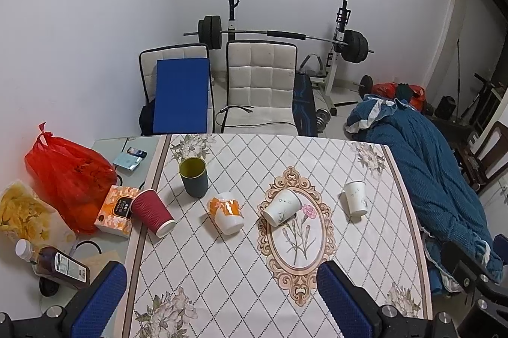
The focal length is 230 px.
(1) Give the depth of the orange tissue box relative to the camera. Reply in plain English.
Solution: 575 mm.
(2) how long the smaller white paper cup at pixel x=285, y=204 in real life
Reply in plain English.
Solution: It's about 99 mm long.
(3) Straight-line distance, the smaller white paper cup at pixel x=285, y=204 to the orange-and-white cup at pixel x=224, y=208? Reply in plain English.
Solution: About 154 mm.
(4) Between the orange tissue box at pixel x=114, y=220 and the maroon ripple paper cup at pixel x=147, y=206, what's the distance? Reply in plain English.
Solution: Approximately 108 mm.
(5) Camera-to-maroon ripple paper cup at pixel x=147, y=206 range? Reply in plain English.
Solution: It's 570 mm away.
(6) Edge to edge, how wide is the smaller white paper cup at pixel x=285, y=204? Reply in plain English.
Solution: Looks like 65 mm.
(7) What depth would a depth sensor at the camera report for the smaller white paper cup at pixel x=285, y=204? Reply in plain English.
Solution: Looks like 567 mm.
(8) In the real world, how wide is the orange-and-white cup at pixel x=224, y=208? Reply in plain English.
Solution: 73 mm
